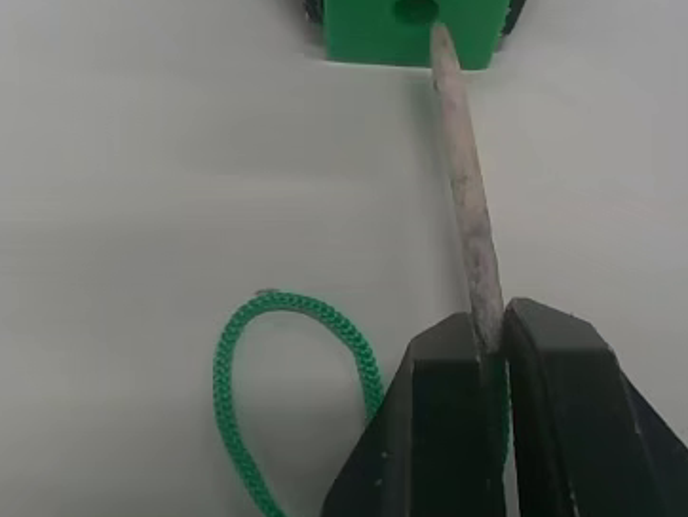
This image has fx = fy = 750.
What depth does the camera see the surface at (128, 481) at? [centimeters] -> About 10.9 cm.
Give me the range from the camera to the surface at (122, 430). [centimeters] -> About 11.2 cm.
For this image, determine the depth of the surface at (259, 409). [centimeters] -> About 11.2 cm.
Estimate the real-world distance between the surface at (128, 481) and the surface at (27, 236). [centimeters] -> About 4.4 cm.
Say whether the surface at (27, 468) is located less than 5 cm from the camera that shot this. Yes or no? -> No.
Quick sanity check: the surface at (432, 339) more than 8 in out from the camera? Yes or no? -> No.
